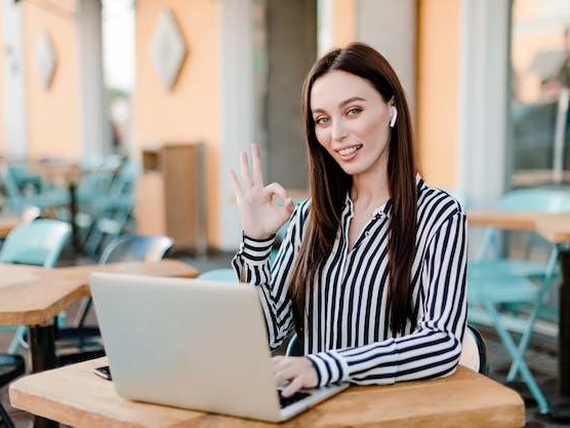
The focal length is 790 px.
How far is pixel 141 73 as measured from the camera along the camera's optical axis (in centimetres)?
941

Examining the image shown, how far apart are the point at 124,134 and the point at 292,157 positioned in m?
3.78

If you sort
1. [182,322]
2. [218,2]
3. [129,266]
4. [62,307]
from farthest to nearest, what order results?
[218,2] > [129,266] > [62,307] > [182,322]

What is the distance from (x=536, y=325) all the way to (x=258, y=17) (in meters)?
4.58

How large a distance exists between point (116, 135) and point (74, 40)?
146cm

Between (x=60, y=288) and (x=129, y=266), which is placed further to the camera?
(x=129, y=266)

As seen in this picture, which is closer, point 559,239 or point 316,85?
point 316,85

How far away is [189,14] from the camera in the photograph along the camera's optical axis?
28.1 ft

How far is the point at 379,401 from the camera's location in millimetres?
1435

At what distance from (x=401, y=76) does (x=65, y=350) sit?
10.5 ft

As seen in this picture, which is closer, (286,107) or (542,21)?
(542,21)

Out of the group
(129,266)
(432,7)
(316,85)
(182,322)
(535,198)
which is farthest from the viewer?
(432,7)

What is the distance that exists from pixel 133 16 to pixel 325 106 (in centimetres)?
831

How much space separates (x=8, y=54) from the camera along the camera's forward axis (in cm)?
1315

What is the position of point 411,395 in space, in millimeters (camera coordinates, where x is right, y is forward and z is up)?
(235, 1470, -336)

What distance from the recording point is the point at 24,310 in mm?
2377

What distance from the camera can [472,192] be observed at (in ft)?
17.1

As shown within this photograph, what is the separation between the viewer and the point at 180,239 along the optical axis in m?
8.28

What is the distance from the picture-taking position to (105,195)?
9.63 metres

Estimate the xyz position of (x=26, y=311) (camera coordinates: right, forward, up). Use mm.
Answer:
(-774, 2371, -291)

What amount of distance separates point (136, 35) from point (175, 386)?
862cm

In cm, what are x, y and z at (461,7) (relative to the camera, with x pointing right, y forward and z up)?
(115, 516, 134)

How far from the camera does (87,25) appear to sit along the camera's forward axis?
1102 cm
